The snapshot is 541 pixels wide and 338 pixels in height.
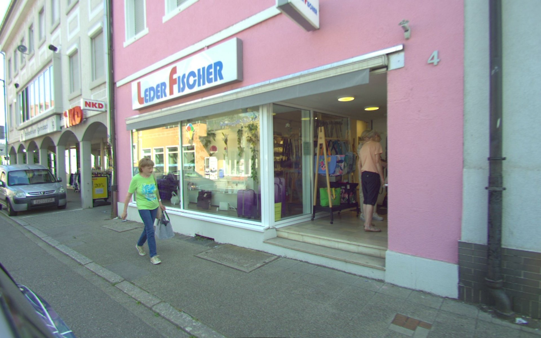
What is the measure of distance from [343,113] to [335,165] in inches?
64.2

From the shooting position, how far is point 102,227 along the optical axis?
8951 millimetres

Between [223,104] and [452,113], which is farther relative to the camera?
[223,104]

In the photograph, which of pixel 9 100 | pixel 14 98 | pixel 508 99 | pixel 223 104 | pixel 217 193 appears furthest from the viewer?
pixel 9 100

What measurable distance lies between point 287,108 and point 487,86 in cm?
342

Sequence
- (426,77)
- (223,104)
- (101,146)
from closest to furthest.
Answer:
(426,77)
(223,104)
(101,146)

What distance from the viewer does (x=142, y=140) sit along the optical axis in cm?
806

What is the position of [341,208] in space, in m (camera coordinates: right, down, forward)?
(1.48, 0.76, 5.51)

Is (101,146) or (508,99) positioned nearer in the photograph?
(508,99)

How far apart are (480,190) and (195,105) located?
187 inches

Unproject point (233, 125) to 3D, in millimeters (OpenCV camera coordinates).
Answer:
(-779, -985, 6696)

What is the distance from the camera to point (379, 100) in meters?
5.04

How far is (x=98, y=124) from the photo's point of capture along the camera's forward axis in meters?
9.92

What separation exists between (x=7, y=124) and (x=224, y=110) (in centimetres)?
2466

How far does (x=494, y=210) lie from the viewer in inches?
106

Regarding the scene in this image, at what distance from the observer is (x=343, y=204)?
219 inches

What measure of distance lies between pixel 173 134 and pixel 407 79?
7.22 meters

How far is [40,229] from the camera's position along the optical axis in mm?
7343

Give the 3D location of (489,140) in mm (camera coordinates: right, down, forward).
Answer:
(2186, -257, 2757)

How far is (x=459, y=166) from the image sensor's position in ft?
9.54

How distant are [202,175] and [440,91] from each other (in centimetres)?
565

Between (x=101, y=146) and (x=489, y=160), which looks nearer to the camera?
(x=489, y=160)

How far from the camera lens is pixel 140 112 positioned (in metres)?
7.41
